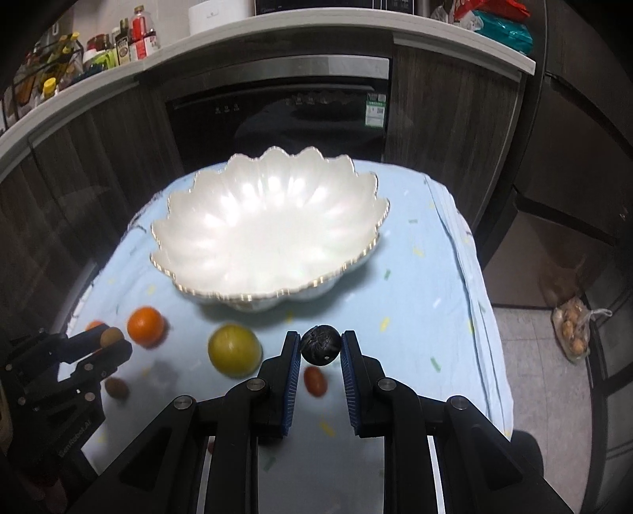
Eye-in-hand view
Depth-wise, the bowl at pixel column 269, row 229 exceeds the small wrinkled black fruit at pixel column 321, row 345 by 0.20 meters.
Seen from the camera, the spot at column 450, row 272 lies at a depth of 0.27 meters.
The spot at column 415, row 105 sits 0.41 meters from the camera.
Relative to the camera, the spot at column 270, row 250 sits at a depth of 0.29 meters.
